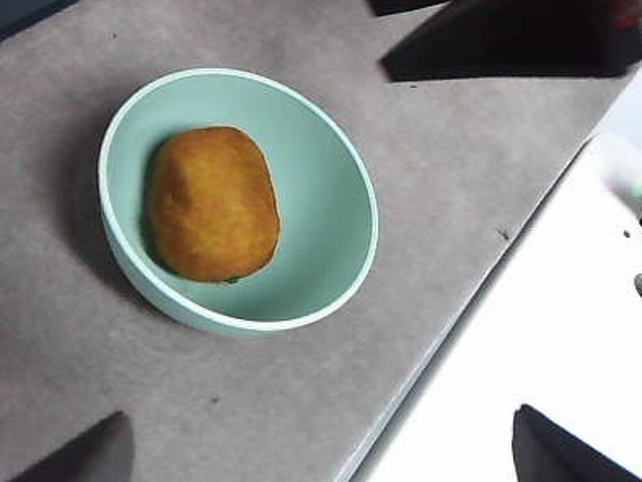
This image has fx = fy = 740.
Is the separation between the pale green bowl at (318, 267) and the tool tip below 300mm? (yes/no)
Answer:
yes
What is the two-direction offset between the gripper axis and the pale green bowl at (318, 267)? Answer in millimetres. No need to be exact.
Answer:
4 left and 54 down
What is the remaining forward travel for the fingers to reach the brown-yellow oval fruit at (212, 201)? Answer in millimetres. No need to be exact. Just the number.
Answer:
188
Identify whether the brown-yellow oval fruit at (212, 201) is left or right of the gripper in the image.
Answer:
left
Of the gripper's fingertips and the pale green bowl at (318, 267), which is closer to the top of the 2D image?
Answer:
the pale green bowl at (318, 267)
